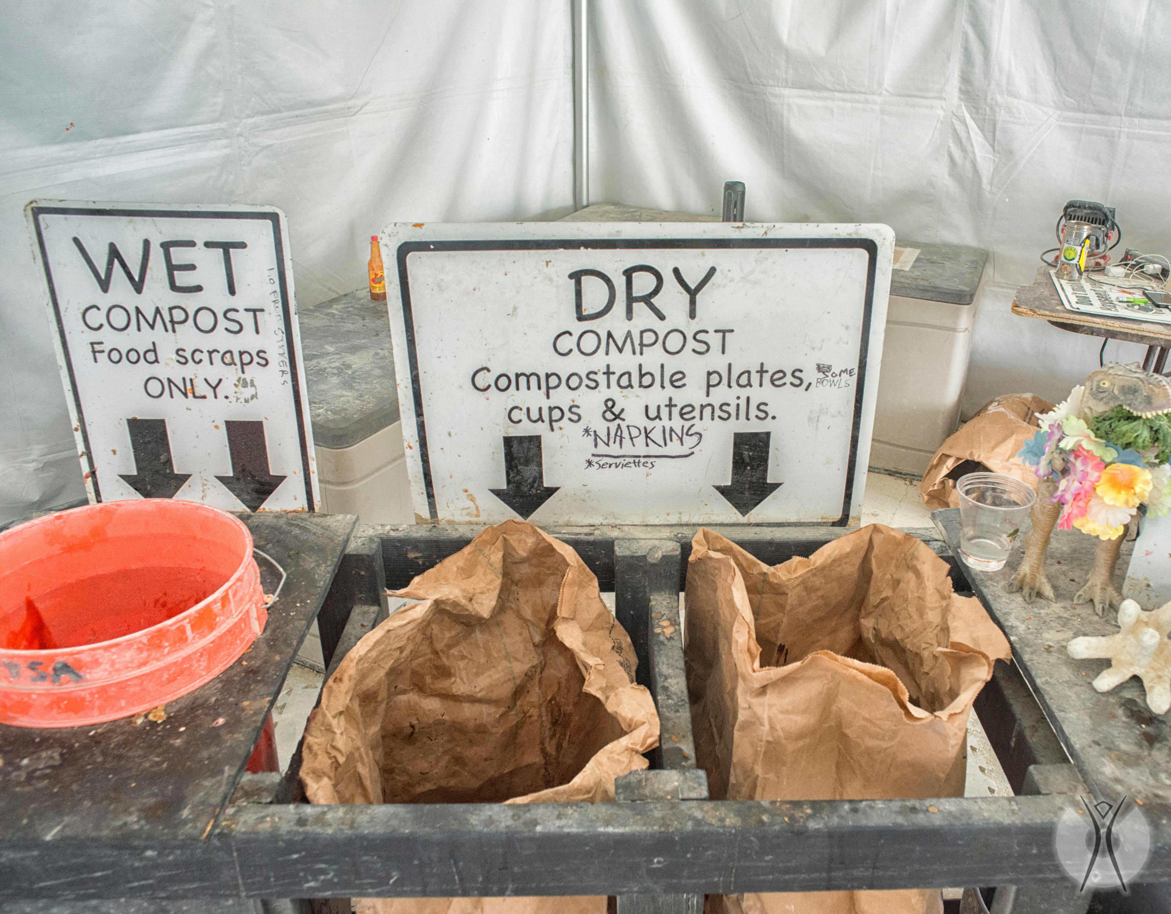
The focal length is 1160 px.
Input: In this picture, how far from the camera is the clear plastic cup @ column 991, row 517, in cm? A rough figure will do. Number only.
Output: 131
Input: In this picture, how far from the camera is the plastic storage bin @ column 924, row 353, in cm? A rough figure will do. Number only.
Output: 276
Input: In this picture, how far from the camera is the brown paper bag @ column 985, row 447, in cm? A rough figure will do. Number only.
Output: 260
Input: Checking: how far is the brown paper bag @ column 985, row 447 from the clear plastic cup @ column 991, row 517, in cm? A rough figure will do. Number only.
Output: 137
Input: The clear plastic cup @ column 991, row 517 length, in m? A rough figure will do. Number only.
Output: 0.11
